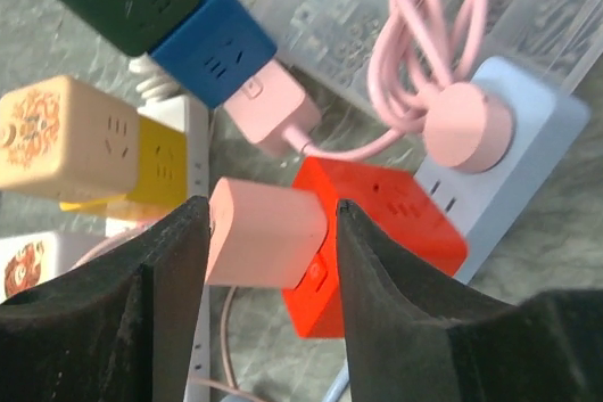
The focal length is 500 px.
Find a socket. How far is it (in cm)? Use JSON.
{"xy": [219, 48], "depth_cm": 28.7}
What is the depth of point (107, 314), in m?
0.067
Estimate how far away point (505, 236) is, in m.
0.277
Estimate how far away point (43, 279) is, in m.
0.226
